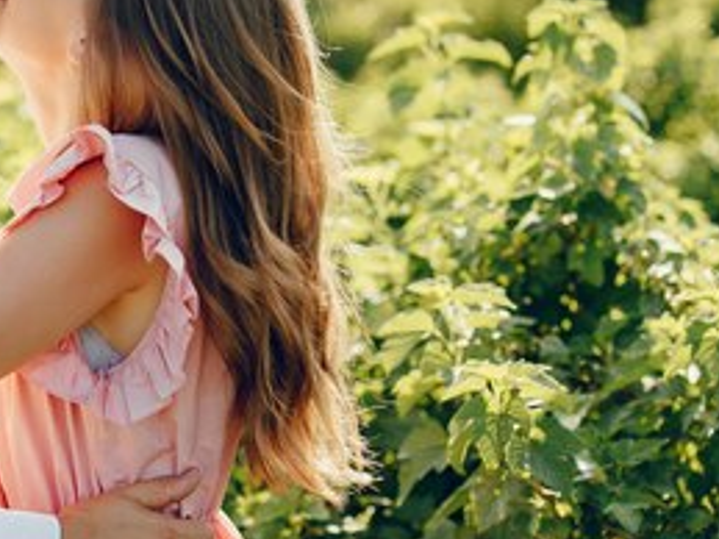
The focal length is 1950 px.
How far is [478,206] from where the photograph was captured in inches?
159

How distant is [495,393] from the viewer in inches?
124

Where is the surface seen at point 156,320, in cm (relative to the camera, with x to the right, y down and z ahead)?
(-26, 7, 252)

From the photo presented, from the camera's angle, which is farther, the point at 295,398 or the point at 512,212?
the point at 512,212

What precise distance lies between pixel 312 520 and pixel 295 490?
0.47ft

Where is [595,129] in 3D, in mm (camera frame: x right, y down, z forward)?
(480, -286, 4009)

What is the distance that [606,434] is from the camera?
339cm

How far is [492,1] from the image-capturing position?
18850 millimetres

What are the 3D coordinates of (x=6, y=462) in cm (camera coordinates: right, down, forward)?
(-49, 27, 268)

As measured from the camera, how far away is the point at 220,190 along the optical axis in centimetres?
261

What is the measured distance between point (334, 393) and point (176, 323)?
1.21 ft

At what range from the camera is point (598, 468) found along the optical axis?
3.30 metres

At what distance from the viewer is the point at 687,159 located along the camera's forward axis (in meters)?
8.08

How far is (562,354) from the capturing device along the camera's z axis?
3.68 m

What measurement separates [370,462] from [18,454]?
34.5 inches

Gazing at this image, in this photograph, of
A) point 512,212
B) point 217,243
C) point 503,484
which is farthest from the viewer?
point 512,212

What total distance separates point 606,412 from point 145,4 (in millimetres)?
1458

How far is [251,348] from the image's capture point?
262 cm

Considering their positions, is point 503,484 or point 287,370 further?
point 503,484

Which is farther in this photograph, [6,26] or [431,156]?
[431,156]

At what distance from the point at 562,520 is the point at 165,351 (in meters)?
1.04

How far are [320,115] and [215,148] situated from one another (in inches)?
8.5

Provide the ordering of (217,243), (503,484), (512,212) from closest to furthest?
(217,243) < (503,484) < (512,212)
